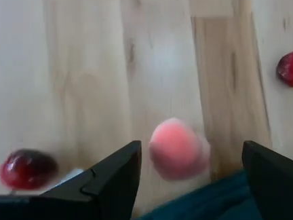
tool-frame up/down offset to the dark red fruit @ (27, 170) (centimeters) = 0.6 down
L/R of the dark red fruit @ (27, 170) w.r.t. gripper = left
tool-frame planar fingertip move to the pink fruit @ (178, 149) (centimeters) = 0.9 to the left and 0.2 up
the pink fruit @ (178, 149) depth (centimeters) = 10.7
